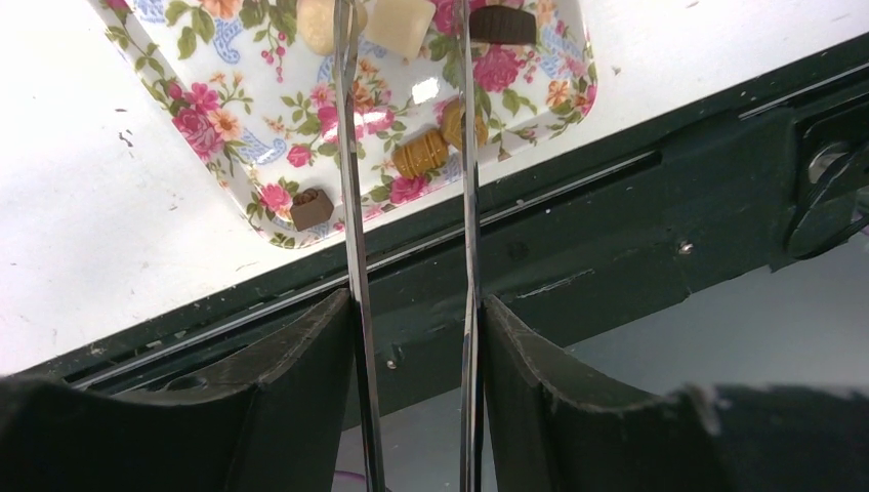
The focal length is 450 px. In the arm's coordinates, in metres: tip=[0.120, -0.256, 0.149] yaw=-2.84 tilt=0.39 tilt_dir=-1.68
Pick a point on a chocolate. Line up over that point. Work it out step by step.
Chocolate: pixel (502, 25)
Spot straight below the gripper: (389, 165)
Error right in the image ~ 0.059 m
Error up in the image ~ 0.076 m
Image right, in the arm's axes = (cos(yaw), sin(yaw)) = (cos(-2.84), sin(-2.84)) = (-0.955, -0.297)
Image up, in the arm's axes = (-sin(yaw), cos(yaw)) = (0.297, -0.955)
Move = error right * image right + error up * image up = 0.059 * (-0.955, -0.297) + 0.076 * (0.297, -0.955) = (-0.034, -0.090) m
Target = tip + move = (0.120, -0.256) + (-0.034, -0.090) = (0.086, -0.346) m
Distance to move = sqrt((-0.034)**2 + (-0.090)**2) = 0.096 m
Lined up to begin with (within 0.02 m)? 0.096 >= 0.02, so no
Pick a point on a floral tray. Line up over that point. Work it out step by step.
Floral tray: pixel (237, 79)
Spot straight below the gripper: (389, 165)
Error right in the image ~ -0.077 m
Error up in the image ~ 0.052 m
Image right, in the arm's axes = (cos(yaw), sin(yaw)) = (cos(-2.84), sin(-2.84)) = (-0.955, -0.297)
Image up, in the arm's axes = (-sin(yaw), cos(yaw)) = (0.297, -0.955)
Move = error right * image right + error up * image up = -0.077 * (-0.955, -0.297) + 0.052 * (0.297, -0.955) = (0.089, -0.027) m
Target = tip + move = (0.120, -0.256) + (0.089, -0.027) = (0.209, -0.283) m
Distance to move = sqrt(0.089**2 + (-0.027)**2) = 0.093 m
Lined up to begin with (within 0.02 m)? 0.093 >= 0.02, so no
